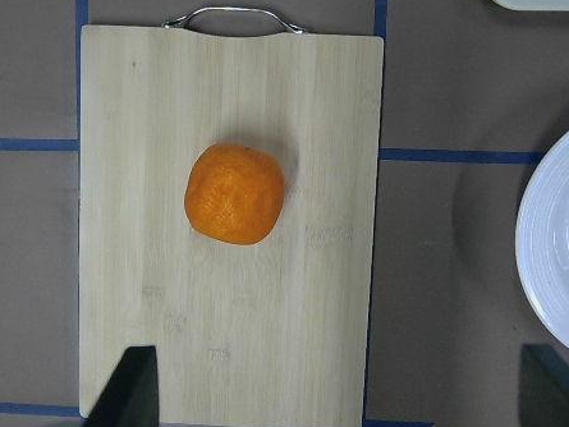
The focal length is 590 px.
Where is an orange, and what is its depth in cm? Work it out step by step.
Position in the image: (235, 193)
Opposite edges: (222, 240), (248, 147)
Size in the image = √((248 − 222)² + (240 − 147)²) = 97 px
True size ≈ 7.0 cm
Depth = focal length × true size / size in the image = 590 × 7.0 / 97 = 42.6 cm
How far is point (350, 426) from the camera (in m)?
0.505
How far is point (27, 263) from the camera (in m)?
0.507
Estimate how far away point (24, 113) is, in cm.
49.2
